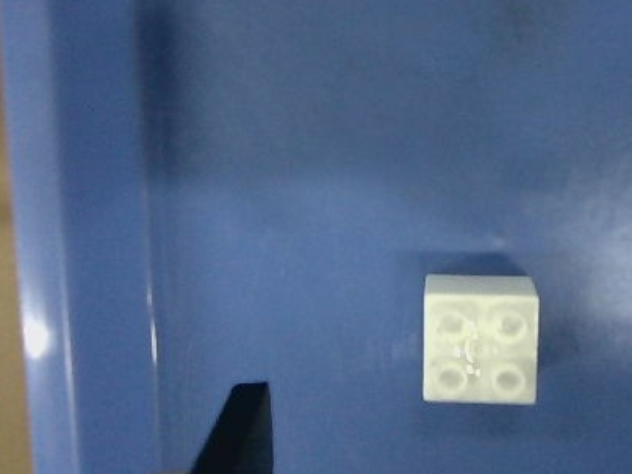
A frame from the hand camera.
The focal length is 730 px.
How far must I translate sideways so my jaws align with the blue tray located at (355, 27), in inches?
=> Left: 1.2 inches
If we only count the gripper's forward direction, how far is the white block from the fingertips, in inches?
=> About 2.5 inches
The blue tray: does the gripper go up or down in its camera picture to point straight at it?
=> Up
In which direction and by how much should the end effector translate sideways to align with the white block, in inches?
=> Right: 0.3 inches
